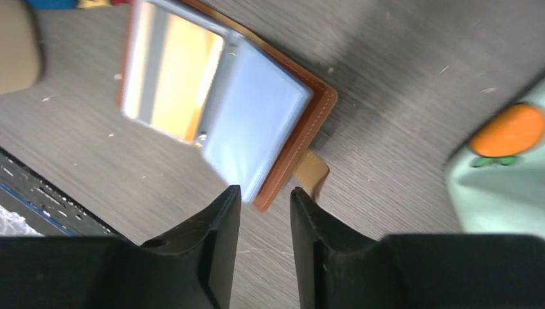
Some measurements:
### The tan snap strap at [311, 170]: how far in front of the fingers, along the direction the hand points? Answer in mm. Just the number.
36

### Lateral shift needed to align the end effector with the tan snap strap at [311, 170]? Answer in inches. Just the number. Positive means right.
+1.3

